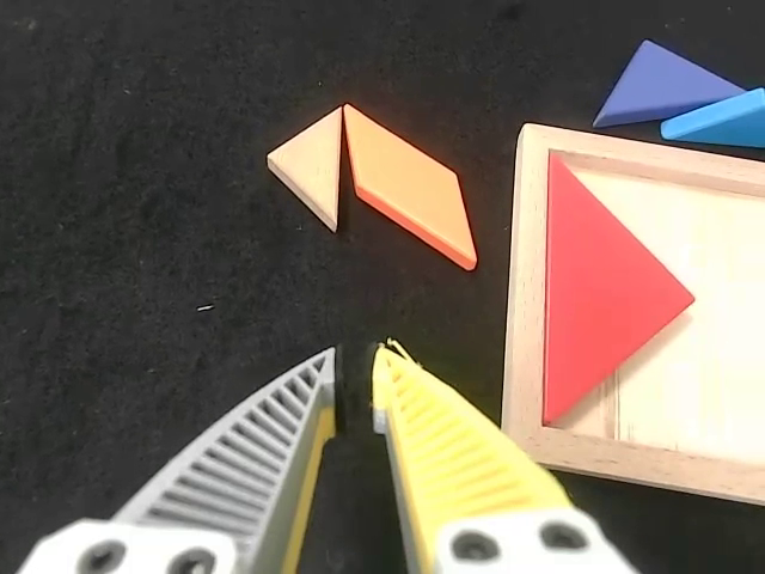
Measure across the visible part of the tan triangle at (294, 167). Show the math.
Real span ≈ 2.5 cm
Endpoints: (267, 166), (338, 169)
Span in pixels = √((338 - 267)² + (169 - 166)²) = 71 px
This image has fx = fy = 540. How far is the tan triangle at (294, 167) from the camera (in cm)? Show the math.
Distance from the camera = focal length × real span / span in pixels = 540 × 2.5 / 71 = 19.0 cm
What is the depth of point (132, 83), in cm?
20.3
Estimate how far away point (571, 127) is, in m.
0.209
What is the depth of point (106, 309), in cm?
17.0
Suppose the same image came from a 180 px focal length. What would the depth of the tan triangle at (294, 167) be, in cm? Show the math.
Distance from the camera = focal length × real span / span in pixels = 180 × 2.5 / 71 = 6.3 cm
